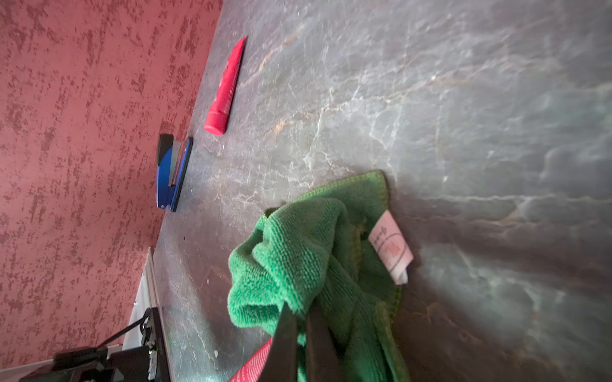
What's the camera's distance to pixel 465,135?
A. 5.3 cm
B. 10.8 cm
B
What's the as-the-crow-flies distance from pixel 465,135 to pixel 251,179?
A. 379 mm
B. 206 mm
B
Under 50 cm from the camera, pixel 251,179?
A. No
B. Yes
B
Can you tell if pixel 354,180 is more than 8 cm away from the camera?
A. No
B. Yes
B
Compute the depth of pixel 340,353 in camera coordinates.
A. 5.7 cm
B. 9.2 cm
B
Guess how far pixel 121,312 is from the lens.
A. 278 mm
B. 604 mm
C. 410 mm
B
